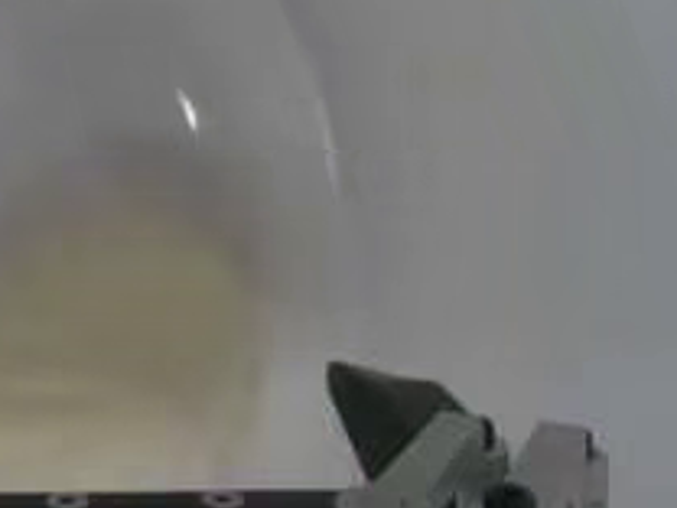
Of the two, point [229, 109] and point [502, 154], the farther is point [502, 154].
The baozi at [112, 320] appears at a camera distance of 11 inches.
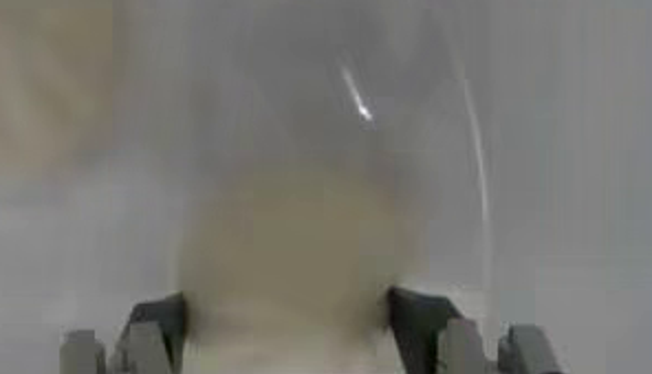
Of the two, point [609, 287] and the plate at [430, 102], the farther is point [609, 287].
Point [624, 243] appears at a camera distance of 12 inches.
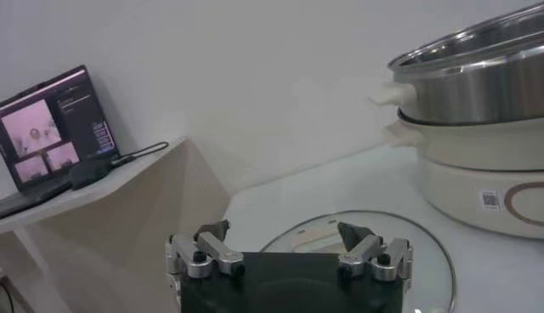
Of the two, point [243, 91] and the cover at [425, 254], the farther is point [243, 91].
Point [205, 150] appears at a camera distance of 31 inches.
